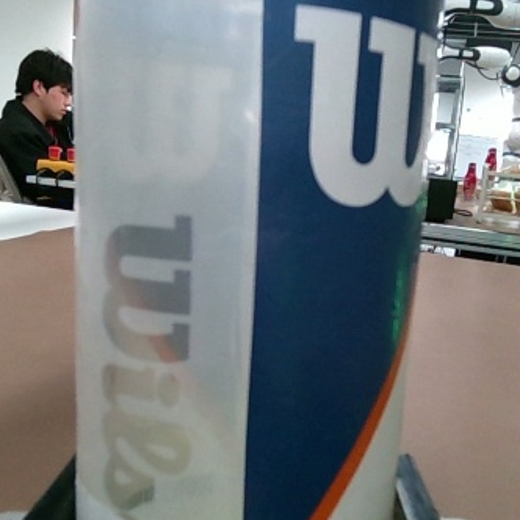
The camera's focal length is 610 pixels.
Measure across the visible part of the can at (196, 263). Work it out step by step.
Real size ~ 5.7 cm
Edges: (77, 263), (414, 263)
Apparent size = 414 - 77 = 337 px
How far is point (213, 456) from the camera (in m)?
0.095
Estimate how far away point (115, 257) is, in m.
0.095
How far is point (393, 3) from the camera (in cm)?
9.0
